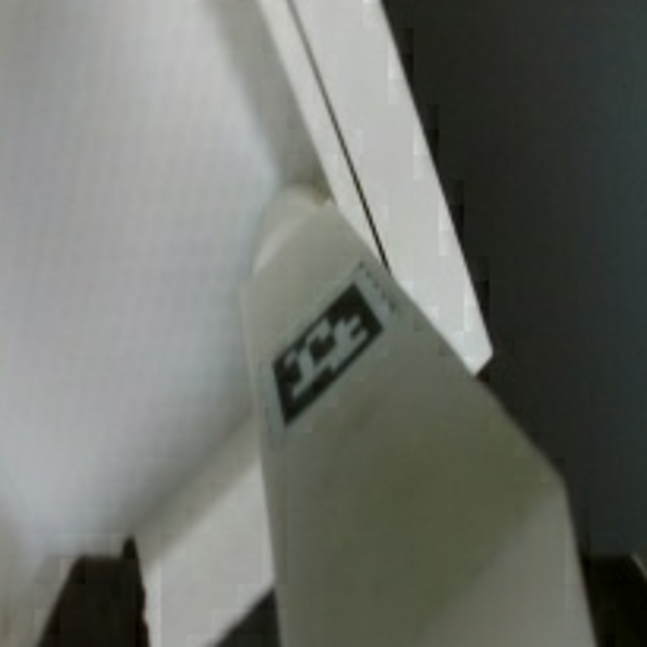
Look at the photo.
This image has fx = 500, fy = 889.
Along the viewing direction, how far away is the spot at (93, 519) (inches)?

Depth: 7.8 inches.

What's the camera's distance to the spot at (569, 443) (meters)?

About 0.211 meters from the camera.

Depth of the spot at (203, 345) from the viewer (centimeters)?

18.6 centimeters or so.

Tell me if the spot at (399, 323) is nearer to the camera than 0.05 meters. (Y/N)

N

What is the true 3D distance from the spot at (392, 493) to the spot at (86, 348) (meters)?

It comes to 0.154 meters.

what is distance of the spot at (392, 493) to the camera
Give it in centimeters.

About 6.3 centimeters from the camera.

